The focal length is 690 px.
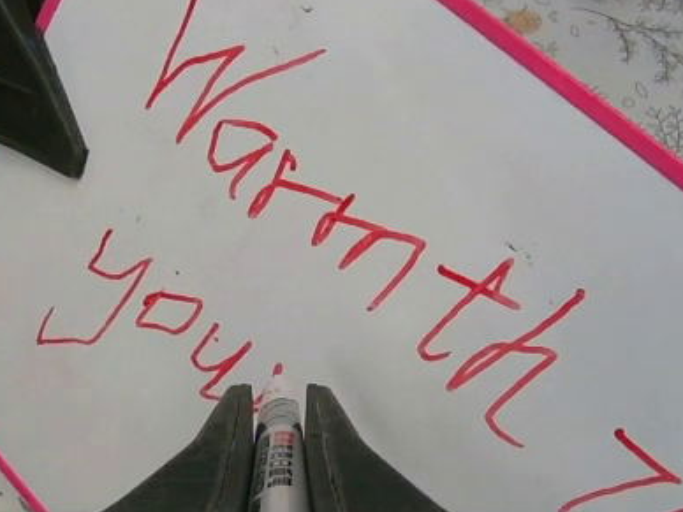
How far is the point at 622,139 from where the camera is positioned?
0.654 ft

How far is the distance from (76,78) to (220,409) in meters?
0.19

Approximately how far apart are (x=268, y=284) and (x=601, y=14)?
305 millimetres

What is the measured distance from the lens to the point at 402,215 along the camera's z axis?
0.23m

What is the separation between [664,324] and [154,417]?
0.19 meters

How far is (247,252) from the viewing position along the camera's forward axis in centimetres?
24.9

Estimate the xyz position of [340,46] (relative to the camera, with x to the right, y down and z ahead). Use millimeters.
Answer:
(-1, -67, 230)

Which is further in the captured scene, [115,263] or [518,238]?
[115,263]

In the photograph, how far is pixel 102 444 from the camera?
280 mm

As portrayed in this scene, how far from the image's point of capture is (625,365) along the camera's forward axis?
0.20 metres

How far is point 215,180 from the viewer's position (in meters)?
0.25

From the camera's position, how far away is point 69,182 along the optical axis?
27.6cm

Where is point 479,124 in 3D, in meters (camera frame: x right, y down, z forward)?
(0.041, -0.039, 0.216)

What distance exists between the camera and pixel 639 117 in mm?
404

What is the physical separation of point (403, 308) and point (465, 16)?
0.09 m

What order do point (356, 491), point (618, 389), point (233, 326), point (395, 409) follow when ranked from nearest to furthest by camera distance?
point (356, 491), point (618, 389), point (395, 409), point (233, 326)

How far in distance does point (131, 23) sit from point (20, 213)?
9.5 cm

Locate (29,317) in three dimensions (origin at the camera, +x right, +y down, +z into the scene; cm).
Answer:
(-13.7, 2.7, 29.1)

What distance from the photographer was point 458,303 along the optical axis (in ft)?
0.72

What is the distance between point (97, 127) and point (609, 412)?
208 mm

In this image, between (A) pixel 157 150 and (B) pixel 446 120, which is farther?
(A) pixel 157 150

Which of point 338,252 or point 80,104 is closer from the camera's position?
point 338,252

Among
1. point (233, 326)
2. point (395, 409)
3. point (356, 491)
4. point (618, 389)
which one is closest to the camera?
point (356, 491)
